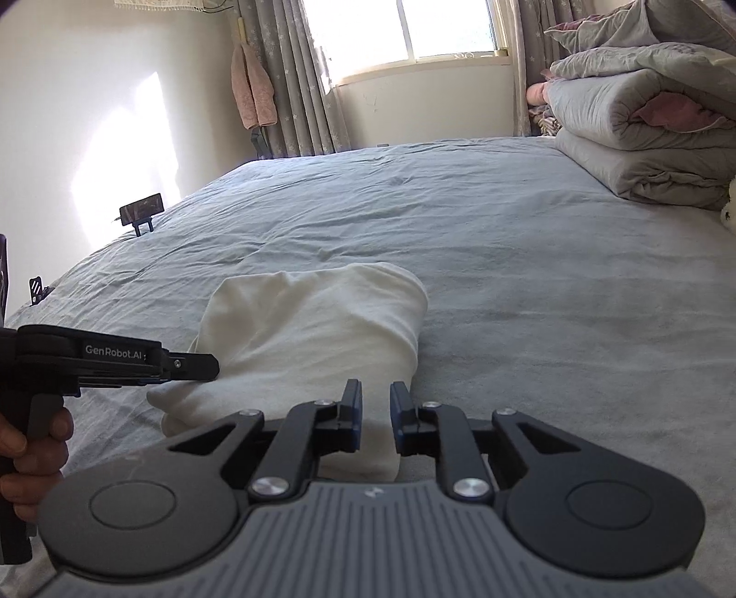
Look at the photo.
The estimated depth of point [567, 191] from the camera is 50.0 centimetres.
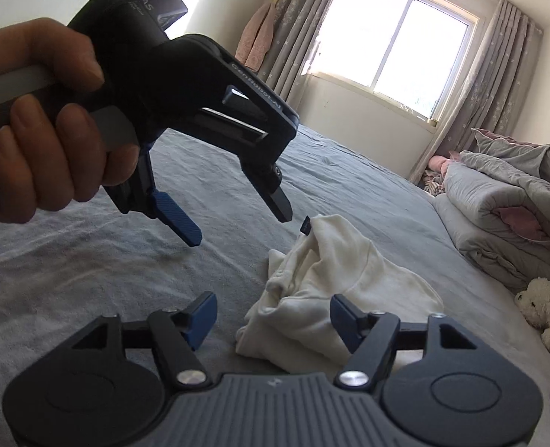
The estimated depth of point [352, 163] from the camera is 102.7 centimetres.
